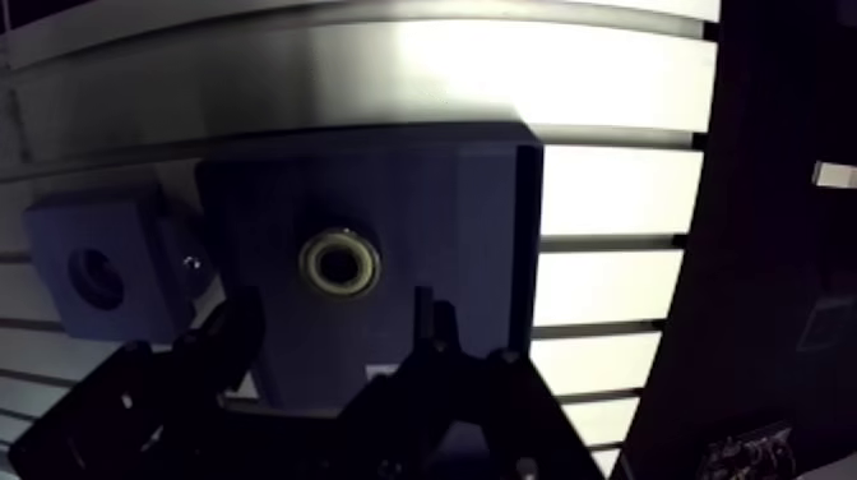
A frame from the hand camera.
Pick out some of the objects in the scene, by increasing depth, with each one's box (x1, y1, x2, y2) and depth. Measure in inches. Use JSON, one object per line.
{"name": "metal ring", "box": [300, 229, 381, 299], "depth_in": 7.7}
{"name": "blue block with hole", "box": [24, 186, 213, 343], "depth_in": 8.3}

